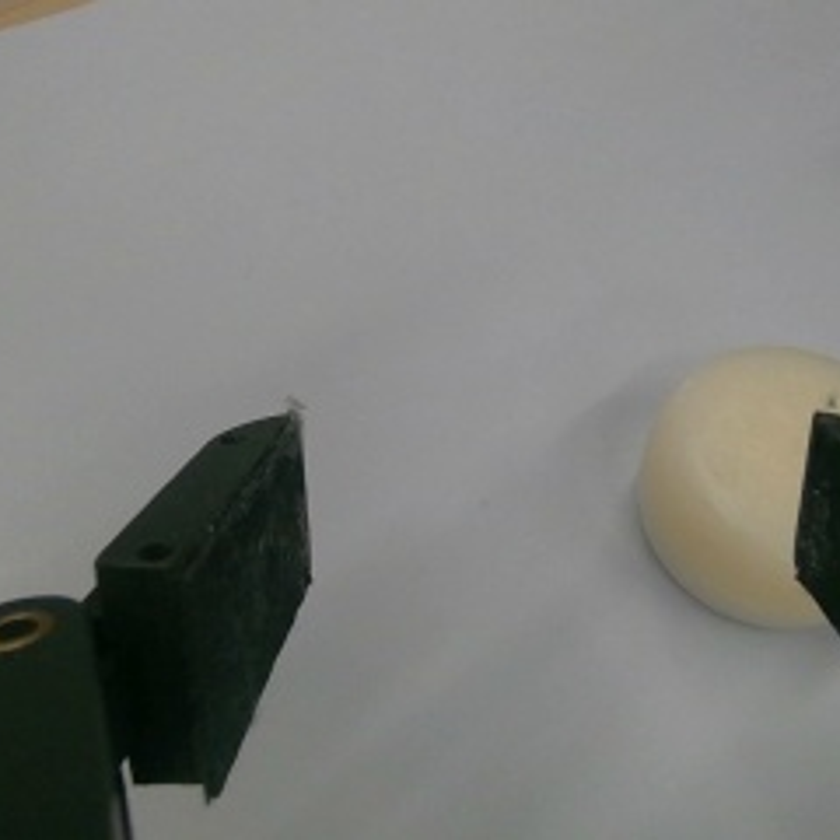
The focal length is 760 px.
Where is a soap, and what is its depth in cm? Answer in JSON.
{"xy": [719, 481], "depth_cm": 16.8}
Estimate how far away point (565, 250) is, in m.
0.259
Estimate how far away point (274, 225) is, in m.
0.261
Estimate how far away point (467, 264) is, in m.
0.253
